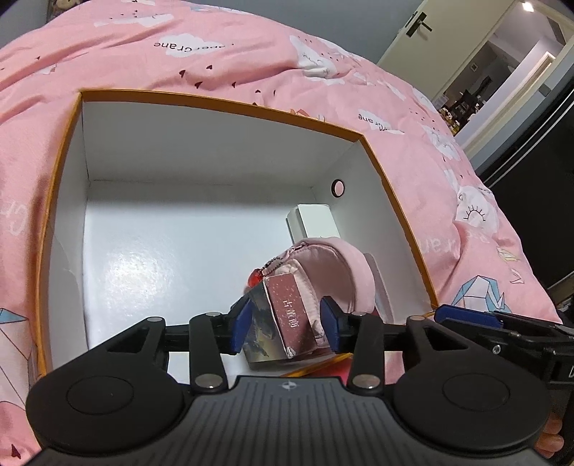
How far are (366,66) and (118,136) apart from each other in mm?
1195

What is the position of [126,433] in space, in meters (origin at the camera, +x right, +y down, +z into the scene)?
(-0.032, 0.038, 0.035)

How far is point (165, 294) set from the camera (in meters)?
0.22

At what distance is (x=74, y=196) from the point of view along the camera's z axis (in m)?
0.17

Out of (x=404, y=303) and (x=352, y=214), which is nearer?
(x=404, y=303)

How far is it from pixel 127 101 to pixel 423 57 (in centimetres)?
237.8

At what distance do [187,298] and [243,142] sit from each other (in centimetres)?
16.1

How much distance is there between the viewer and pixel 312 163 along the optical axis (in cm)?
31.9

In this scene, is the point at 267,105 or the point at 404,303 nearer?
the point at 404,303

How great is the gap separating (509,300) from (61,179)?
18.91 inches

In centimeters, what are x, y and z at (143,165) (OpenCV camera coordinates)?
(-14.7, -7.6, 23.6)

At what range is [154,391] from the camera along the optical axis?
1.96 inches

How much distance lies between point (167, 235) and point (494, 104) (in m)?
3.62

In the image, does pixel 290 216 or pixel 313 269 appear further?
pixel 290 216

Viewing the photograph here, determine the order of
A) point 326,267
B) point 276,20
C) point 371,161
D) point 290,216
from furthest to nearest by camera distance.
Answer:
point 276,20
point 290,216
point 371,161
point 326,267

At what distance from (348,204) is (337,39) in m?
1.95

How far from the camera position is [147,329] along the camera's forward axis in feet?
0.28

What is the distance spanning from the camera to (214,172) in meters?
0.28

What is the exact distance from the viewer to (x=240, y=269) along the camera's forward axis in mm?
269

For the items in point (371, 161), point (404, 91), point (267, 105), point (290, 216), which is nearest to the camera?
point (371, 161)

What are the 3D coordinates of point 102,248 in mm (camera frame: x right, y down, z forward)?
(-174, 7, 206)

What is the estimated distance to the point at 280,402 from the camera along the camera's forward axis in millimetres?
52

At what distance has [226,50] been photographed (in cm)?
42.8
